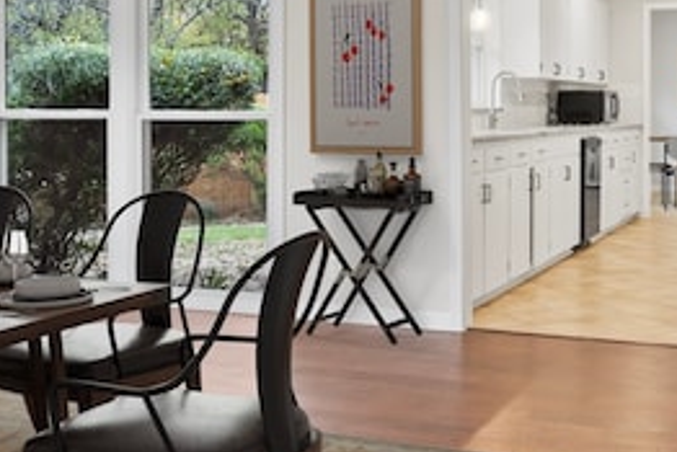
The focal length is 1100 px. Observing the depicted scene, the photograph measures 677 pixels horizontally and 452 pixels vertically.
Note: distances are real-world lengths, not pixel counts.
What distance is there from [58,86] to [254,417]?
4.52m

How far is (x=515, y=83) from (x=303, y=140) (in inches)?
112

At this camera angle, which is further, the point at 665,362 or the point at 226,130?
the point at 226,130

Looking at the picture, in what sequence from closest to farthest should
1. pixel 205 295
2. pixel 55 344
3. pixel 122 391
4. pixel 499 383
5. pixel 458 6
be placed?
pixel 122 391, pixel 55 344, pixel 499 383, pixel 458 6, pixel 205 295

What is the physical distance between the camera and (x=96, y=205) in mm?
6726

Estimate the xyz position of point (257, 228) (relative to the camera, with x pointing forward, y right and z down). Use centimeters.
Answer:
(631, -45, 1)

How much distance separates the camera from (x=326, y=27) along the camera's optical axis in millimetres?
5838

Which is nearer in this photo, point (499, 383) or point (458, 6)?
point (499, 383)

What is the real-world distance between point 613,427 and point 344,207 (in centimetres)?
215

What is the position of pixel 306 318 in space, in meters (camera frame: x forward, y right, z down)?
(5.83, -0.16, 0.47)

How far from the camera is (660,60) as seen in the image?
565 inches

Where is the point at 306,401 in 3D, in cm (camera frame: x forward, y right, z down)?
(451, -12, 69)

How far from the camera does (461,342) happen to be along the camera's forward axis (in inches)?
216

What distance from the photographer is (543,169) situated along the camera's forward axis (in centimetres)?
739

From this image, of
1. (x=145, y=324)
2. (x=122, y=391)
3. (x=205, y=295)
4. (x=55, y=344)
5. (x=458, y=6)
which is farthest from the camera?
(x=205, y=295)

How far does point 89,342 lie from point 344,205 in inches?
87.1

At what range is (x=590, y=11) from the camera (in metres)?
10.3

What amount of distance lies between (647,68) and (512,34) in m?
3.96

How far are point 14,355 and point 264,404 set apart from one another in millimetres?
1234

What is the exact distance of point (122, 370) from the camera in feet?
11.1

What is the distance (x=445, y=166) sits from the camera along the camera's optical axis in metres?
5.63

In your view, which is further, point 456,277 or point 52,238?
point 52,238

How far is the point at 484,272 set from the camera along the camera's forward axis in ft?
20.6
